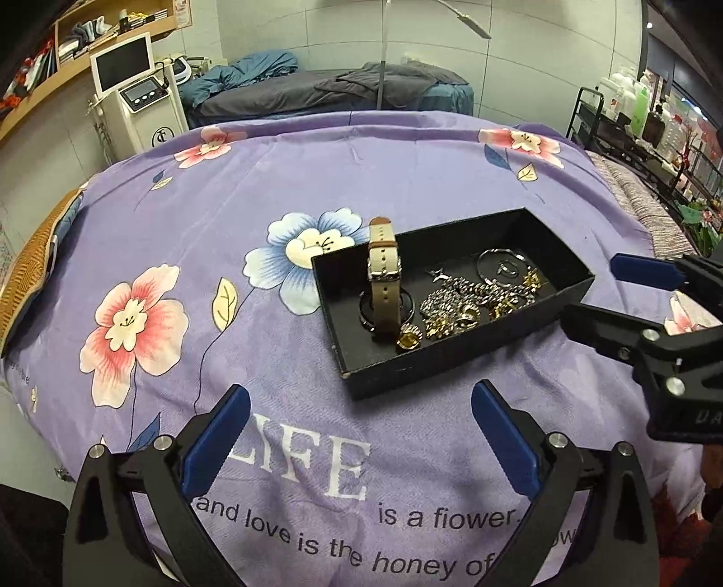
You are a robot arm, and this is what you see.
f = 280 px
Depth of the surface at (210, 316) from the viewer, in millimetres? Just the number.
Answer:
210
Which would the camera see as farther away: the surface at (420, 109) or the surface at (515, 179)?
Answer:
surface at (420, 109)
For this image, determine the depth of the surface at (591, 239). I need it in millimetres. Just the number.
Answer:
221
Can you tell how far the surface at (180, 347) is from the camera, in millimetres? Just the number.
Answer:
188
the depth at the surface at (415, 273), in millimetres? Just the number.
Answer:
221
